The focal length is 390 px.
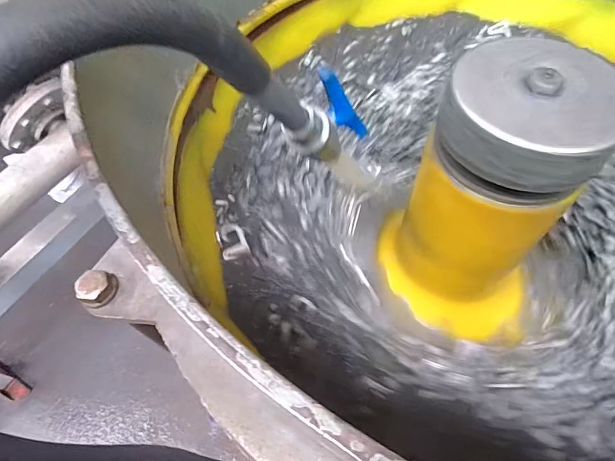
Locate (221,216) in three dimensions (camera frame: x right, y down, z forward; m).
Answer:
(-0.101, -0.016, 0.464)

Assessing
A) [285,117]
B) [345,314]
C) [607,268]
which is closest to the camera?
[285,117]

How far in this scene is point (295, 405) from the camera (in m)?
0.12

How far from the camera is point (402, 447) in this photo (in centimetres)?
31.0

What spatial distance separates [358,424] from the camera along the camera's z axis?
12.66 inches

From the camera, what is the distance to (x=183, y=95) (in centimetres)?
43.5

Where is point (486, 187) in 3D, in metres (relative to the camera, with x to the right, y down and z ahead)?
(0.169, -0.041, 0.371)

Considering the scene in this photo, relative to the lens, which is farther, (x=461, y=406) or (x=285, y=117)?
(x=461, y=406)

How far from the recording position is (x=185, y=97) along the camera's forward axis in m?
0.44

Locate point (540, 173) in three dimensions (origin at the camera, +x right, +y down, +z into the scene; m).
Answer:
(0.197, -0.049, 0.332)

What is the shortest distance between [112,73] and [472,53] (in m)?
0.32

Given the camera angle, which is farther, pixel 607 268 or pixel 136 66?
pixel 607 268

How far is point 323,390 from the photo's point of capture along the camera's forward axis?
34.7 cm

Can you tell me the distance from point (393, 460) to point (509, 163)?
29.1 centimetres

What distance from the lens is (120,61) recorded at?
1.077ft

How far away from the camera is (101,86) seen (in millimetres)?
296

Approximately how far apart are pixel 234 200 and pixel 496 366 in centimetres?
34.8

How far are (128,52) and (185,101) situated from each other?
96 millimetres

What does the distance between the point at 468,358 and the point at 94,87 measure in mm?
443

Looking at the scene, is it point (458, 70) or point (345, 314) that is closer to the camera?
point (458, 70)

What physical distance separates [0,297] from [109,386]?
0.48 m

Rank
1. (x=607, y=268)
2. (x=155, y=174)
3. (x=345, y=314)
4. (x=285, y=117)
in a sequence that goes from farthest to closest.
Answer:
(x=607, y=268)
(x=345, y=314)
(x=155, y=174)
(x=285, y=117)

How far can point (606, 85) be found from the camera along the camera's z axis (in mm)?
354
